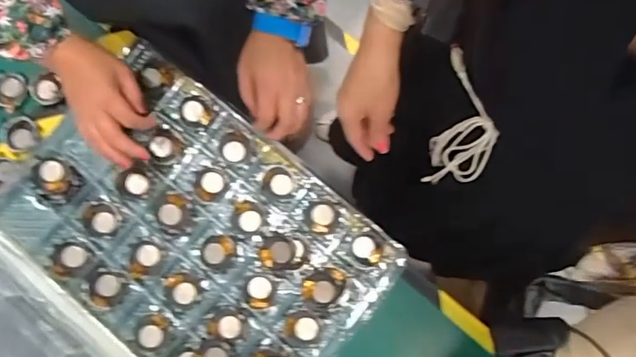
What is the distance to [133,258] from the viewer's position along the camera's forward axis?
2.054 ft

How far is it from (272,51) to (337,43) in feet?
2.87

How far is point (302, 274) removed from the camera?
0.61 meters

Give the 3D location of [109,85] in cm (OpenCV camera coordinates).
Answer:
(-23.0, -10.3, 56.5)

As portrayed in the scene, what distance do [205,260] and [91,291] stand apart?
5.50 inches

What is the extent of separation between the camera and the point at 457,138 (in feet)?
1.58

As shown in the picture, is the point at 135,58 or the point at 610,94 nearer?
the point at 610,94

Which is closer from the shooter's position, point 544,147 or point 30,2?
point 544,147

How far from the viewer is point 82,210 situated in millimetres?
634

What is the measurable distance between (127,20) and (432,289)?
1.692 feet

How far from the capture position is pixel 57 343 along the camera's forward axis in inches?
22.45

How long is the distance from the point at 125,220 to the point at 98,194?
48 mm

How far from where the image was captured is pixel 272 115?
0.58 meters

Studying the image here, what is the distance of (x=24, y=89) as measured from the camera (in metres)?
0.68

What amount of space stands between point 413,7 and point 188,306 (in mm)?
427

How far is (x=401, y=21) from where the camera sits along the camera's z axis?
17.61 inches

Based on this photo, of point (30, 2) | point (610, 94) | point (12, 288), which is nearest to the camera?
point (610, 94)

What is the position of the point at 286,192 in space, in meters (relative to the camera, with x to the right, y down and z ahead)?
(-0.039, 0.018, 0.644)

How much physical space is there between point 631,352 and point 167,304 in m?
0.49

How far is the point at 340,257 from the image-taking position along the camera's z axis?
61.9 cm

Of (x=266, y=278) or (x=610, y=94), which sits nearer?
(x=610, y=94)

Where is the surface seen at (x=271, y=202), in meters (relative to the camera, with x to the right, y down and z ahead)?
(-0.058, 0.029, 0.633)

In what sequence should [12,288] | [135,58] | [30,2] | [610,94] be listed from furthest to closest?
[135,58] > [12,288] > [30,2] > [610,94]
